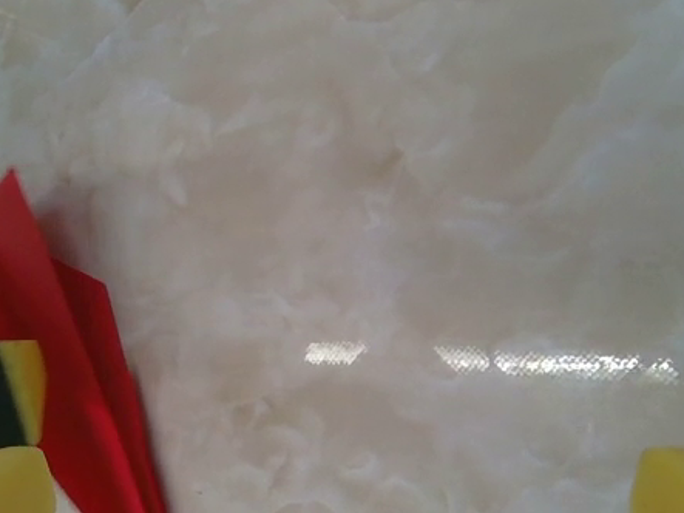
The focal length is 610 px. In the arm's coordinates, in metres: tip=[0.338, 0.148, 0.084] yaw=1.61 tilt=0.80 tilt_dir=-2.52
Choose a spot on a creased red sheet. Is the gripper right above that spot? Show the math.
Creased red sheet: pixel (25, 295)
Where the gripper would land: (483, 430)
Error right in the image ≈ -0.182 m
Error up in the image ≈ 0.044 m
Image right, in the arm's axes = (cos(yaw), sin(yaw)) = (cos(1.61), sin(1.61)) = (-0.039, 0.999)
Image up, in the arm's axes = (-sin(yaw), cos(yaw)) = (-0.999, -0.039)
Move = error right * image right + error up * image up = -0.182 * (-0.039, 0.999) + 0.044 * (-0.999, -0.039) = (-0.037, -0.184) m
New position = tip + move = (0.338, 0.148) + (-0.037, -0.184) = (0.301, -0.036) m
Length of the move = sqrt((-0.037)^2 + (-0.184)^2) = 0.188 m
Lined up (within 0.02 m)? 0.188 >= 0.02, so no
